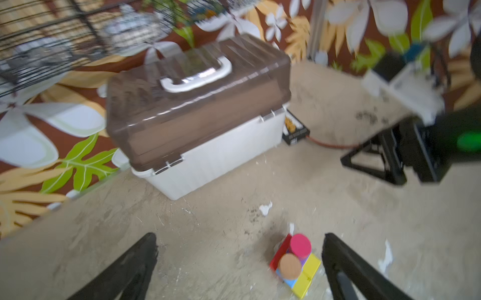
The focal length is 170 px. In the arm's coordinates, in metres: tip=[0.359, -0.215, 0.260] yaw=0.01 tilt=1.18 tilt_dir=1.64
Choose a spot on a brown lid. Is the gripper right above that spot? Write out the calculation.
Brown lid: pixel (289, 263)
Spot straight below the gripper: (260, 282)
Offset right in the picture ≈ 0.046 m
Offset up in the picture ≈ 0.015 m
Picture right, in the arm's axes = (cos(yaw), sin(yaw)) = (cos(0.01), sin(0.01)) = (1.000, 0.010)
Picture up, in the arm's axes = (-sin(yaw), cos(yaw)) = (-0.010, 1.000)
Move = offset right × picture right + offset up × picture up = 0.046 × (1.000, 0.010) + 0.015 × (-0.010, 1.000) = (0.046, 0.015) m
Goal = tip + move = (0.359, -0.215) + (0.046, 0.015) = (0.405, -0.200) m
Distance to move = √(0.046² + 0.015²) = 0.048 m
Lined up (within 0.02 m)? 0.048 ≥ 0.02, so no
